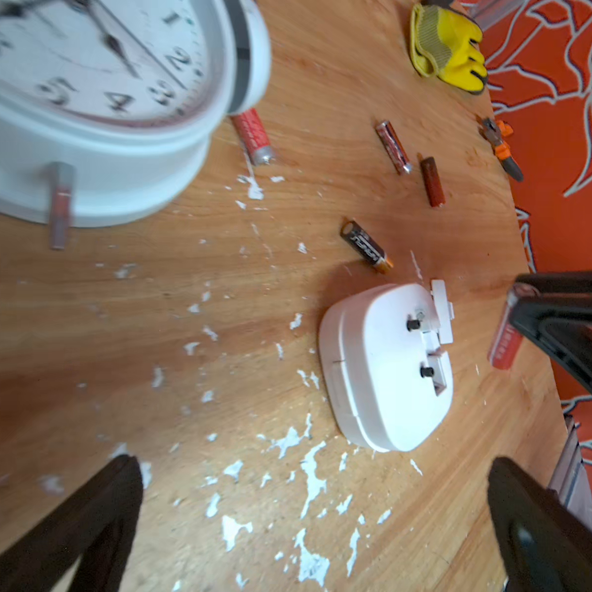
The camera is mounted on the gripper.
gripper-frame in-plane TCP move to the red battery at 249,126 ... 0.041 meters to the left, 0.079 meters up.
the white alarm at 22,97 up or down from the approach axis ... Up.
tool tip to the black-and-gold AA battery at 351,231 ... 0.164 meters.
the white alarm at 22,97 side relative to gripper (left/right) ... Left.
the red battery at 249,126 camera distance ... 0.186 meters.
